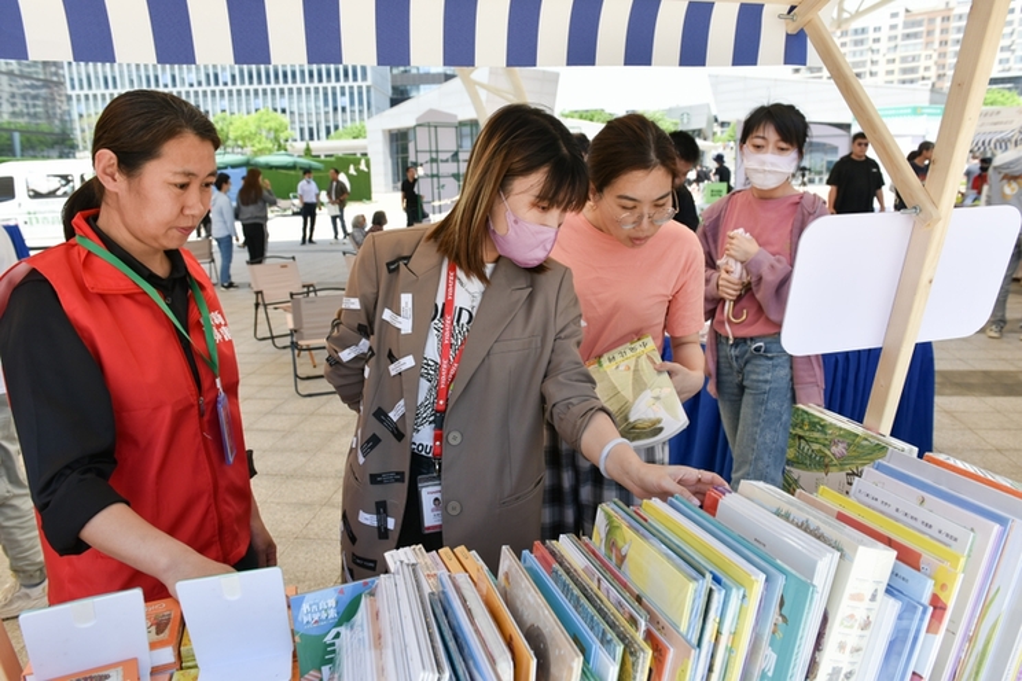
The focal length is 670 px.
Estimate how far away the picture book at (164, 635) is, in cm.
92.4
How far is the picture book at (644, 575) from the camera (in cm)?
92.9
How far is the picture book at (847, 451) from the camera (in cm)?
134.8
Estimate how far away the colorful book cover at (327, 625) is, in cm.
93.8
